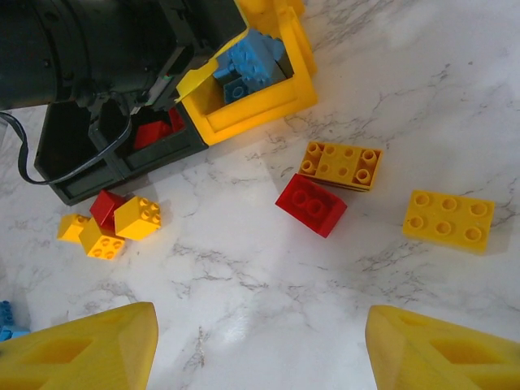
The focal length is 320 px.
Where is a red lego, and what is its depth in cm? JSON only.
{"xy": [317, 207], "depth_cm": 25.4}
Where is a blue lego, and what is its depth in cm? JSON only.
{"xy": [236, 89], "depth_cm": 33.1}
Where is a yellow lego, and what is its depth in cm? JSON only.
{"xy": [441, 218], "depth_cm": 20.5}
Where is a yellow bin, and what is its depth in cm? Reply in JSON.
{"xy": [219, 122], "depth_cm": 31.2}
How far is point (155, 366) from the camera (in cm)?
30.8
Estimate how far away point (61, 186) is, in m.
0.420
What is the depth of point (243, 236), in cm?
30.4
